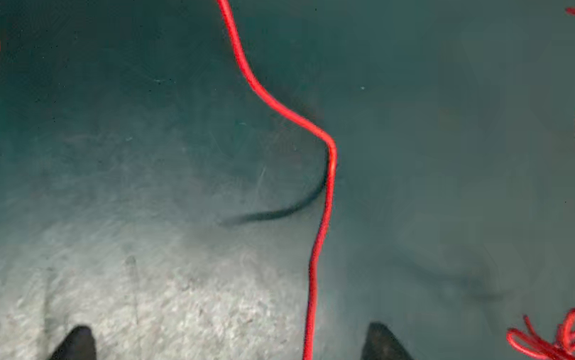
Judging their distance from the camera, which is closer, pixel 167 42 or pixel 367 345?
pixel 367 345

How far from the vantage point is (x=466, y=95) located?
0.25 metres

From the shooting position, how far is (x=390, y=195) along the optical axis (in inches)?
9.39

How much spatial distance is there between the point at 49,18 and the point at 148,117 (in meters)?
0.05

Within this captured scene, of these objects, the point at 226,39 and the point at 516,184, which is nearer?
the point at 226,39

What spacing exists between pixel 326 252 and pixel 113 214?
9.7 centimetres

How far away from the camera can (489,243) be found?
27.6 centimetres

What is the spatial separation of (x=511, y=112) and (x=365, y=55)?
98 millimetres

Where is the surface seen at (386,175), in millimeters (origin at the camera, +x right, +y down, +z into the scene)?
(45, -4, 235)

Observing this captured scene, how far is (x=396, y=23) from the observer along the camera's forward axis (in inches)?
8.72

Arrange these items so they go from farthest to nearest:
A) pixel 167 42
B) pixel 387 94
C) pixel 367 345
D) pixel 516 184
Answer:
pixel 516 184, pixel 387 94, pixel 167 42, pixel 367 345

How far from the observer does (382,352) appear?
9.4 centimetres

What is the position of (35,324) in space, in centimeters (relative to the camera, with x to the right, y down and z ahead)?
(-9.1, 4.8, 17.2)

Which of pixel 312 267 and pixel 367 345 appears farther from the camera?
pixel 312 267

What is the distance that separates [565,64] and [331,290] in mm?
178

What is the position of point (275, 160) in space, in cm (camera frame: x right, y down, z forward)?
(-0.6, -0.9, 20.5)

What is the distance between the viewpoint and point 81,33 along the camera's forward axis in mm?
157

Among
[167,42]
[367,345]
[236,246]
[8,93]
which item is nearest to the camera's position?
[367,345]

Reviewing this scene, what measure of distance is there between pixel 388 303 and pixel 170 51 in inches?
6.07

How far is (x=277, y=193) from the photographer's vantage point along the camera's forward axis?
209mm

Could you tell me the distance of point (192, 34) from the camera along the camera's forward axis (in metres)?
0.18

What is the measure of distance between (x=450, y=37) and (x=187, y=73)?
5.31 inches

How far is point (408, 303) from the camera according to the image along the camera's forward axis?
25.6 cm
